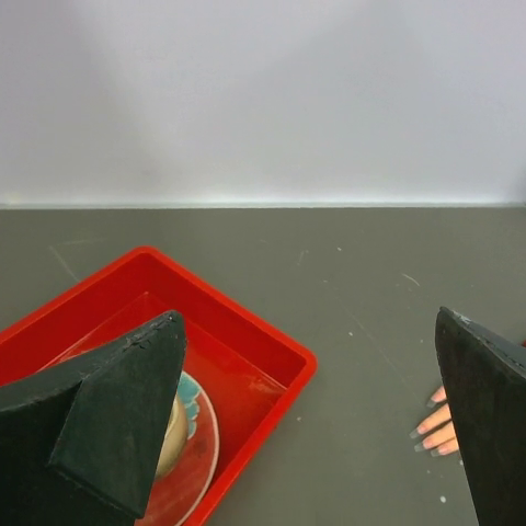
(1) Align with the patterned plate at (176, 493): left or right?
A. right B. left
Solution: B
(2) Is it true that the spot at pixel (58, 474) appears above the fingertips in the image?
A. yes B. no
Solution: B
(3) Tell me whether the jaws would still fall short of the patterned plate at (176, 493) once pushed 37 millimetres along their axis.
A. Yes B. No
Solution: B
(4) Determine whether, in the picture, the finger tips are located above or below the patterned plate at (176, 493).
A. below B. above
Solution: B
